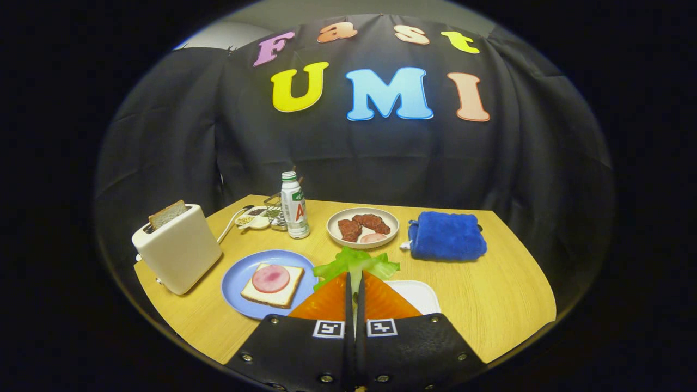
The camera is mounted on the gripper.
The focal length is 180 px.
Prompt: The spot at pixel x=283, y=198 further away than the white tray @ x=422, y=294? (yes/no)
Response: yes

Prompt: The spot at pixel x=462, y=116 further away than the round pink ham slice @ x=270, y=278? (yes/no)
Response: yes

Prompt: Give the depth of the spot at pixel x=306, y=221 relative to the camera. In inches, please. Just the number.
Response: 19.1

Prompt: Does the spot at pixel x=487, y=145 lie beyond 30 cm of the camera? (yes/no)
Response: yes

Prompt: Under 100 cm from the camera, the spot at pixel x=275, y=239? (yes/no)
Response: yes

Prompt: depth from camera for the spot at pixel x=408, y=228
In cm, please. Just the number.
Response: 50.2

